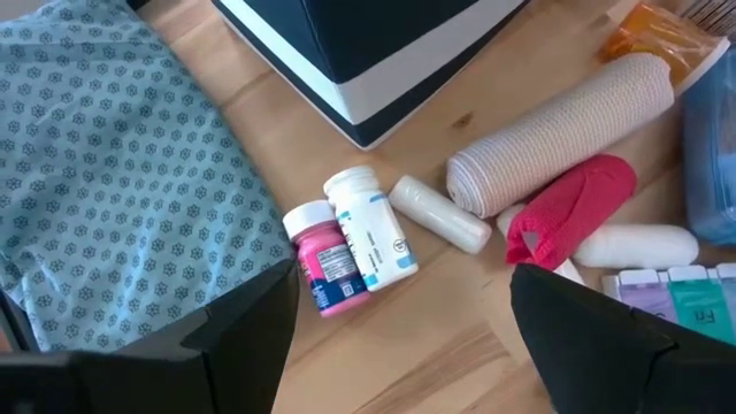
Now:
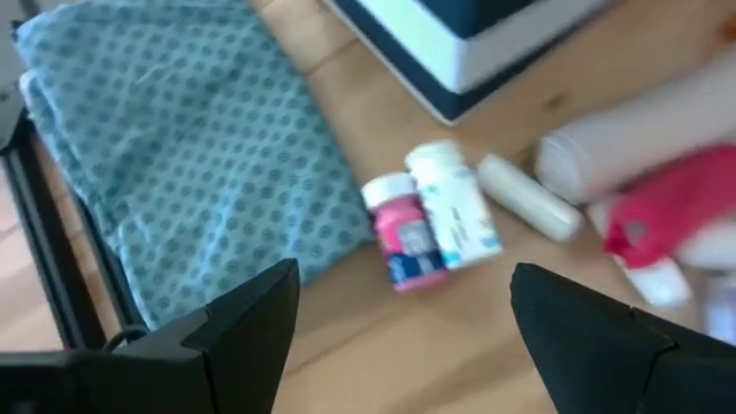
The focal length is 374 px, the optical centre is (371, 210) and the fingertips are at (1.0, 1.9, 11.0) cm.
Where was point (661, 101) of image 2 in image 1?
[548, 118]
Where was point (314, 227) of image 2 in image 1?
[236, 261]
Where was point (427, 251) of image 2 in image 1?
[348, 276]
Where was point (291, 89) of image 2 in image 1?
[206, 122]
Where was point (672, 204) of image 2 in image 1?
[563, 212]
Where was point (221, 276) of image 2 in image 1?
[141, 320]
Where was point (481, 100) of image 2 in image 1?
[395, 124]
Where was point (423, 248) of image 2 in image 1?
[345, 274]
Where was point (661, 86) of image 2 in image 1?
[548, 104]
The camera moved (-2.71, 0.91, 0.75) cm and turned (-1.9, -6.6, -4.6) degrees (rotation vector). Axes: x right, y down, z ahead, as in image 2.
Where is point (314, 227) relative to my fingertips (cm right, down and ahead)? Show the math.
Same point in image 1: (236, 261)
Lens distortion: small
Without the rotation = (236, 261) rotated by (1.9, 6.6, 4.6) degrees = (280, 238)
Shift in x = 280 - 314 = -34 px
Pixels from centre = 280 - 371 = -91 px
Depth = (focal length · move right - pixels from centre · move ahead) / shift = (374 · (-2.71) - (-91) · 0.75) / (-34) = (-1013.54 - (-68.25)) / (-34) = -945.29 / (-34) = 27.8 cm
Right of the camera = (x - centre x) · depth / focal length = (314 - 371) · 27.8 / 374 = -4.2 cm
Down from the camera = (y - centre y) · depth / focal length = (227 - 210) · 27.8 / 374 = 1.3 cm
From the fingertips = (right, down, depth) - fingertips = (-4.2, 1.3, 27.8) - (1.0, 1.9, 11.0) = (-5.2, -0.6, 16.8) cm
Would the fingertips close on that exact spot? no
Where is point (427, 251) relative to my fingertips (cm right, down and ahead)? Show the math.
Same point in image 1: (348, 276)
Lens distortion: small
Without the rotation = (348, 276) rotated by (1.9, 6.6, 4.6) degrees = (386, 263)
Shift in x = 386 - 427 = -41 px
Pixels from centre = 386 - 371 = 15 px
Depth = (focal length · move right - pixels from centre · move ahead) / shift = (374 · (-2.71) - 15 · 0.75) / (-41) = (-1013.54 - 11.25) / (-41) = -1024.79 / (-41) = 25.0 cm
Right of the camera = (x - centre x) · depth / focal length = (427 - 371) · 25.0 / 374 = 3.7 cm
Down from the camera = (y - centre y) · depth / focal length = (251 - 210) · 25.0 / 374 = 2.7 cm
From the fingertips = (right, down, depth) - fingertips = (3.7, 2.7, 25.0) - (1.0, 1.9, 11.0) = (2.7, 0.8, 14.0) cm
Would the fingertips close on that exact spot? no
